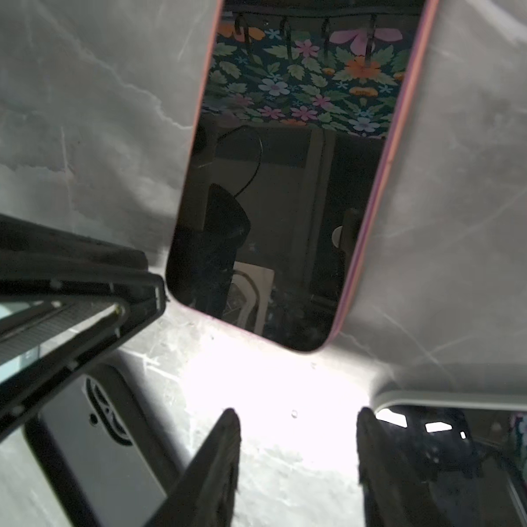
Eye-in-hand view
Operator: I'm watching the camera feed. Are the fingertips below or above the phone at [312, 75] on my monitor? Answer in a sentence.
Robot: The fingertips appear below the phone at [312, 75] in the shot.
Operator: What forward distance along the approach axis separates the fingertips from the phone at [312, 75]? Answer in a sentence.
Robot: I'd say 6.9 cm.
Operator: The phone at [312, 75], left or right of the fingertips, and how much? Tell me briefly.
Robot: Close to 0.9 cm to the right.
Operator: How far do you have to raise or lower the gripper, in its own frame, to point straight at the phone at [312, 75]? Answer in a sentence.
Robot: Move 9.4 cm up.
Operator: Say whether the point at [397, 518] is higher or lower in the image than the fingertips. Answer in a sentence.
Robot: In the image, the point at [397, 518] appears lower than the fingertips.
